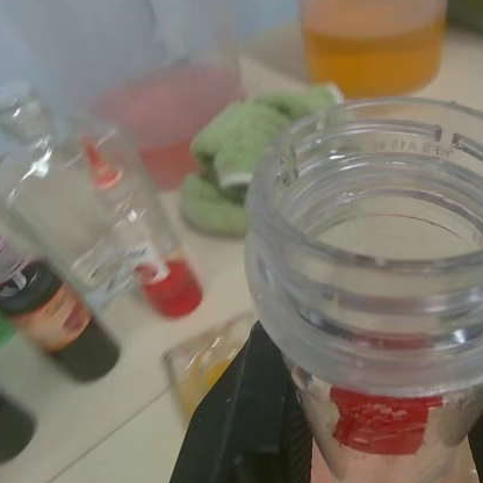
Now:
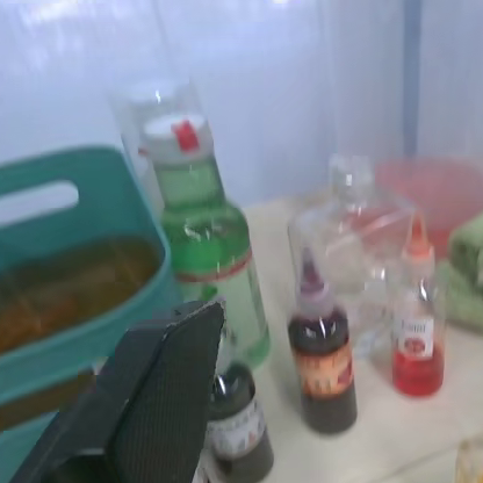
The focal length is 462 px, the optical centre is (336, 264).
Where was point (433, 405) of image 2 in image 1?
[196, 317]
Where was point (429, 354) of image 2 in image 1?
[164, 275]
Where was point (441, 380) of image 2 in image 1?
[201, 292]
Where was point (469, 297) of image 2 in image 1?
[219, 205]
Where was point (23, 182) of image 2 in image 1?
out of view
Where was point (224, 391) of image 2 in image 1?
out of view
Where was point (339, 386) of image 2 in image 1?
[72, 332]
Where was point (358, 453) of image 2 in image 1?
[125, 386]
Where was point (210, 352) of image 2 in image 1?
on the gripper
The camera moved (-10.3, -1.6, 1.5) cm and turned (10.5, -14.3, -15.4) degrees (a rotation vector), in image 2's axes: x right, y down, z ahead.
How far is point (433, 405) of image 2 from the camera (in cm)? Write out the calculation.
Same point in image 1: (196, 317)
Lens distortion: small
Corrected for the turn = (196, 317) rotated by (-10.5, 14.3, 15.4) degrees = (292, 376)
Parallax in x = 292 - 433 = -141 px
Pixels from centre = 292 - 336 = -44 px
Depth = (focal length * move right - pixels from centre * move ahead) / parallax = (462 * (-10.3) - (-44) * 1.5) / (-141) = (-4758.6 - (-66)) / (-141) = -4692.6 / (-141) = 33.3 cm
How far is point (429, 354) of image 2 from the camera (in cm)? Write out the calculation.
Same point in image 1: (164, 275)
Lens distortion: small
Corrected for the turn = (164, 275) rotated by (-10.5, 14.3, 15.4) degrees = (276, 328)
Parallax in x = 276 - 429 = -153 px
Pixels from centre = 276 - 336 = -60 px
Depth = (focal length * move right - pixels from centre * move ahead) / parallax = (462 * (-10.3) - (-60) * 1.5) / (-153) = (-4758.6 - (-90)) / (-153) = -4668.6 / (-153) = 30.5 cm
